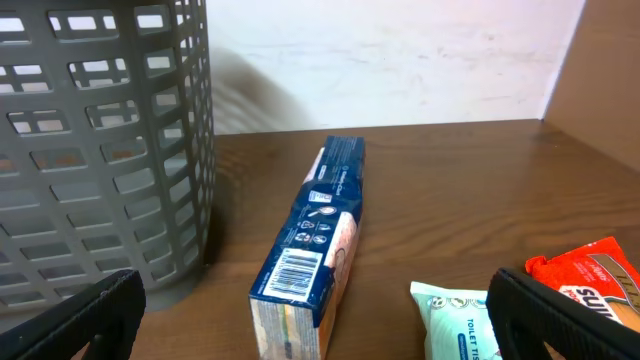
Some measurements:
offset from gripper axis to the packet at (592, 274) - Right: 23 centimeters and down: 11 centimeters
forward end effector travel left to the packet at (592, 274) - 14 centimeters
